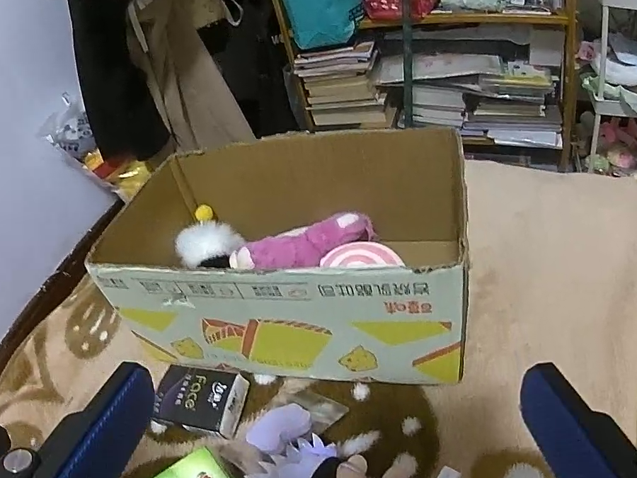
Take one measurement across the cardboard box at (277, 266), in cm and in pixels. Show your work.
Physical size ≈ 17.9 cm
Edges: (277, 137), (277, 374)
Size in pixels = 374 - 137 = 237 px
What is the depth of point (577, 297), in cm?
29.9
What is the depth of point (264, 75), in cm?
111.6
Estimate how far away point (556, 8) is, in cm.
79.1
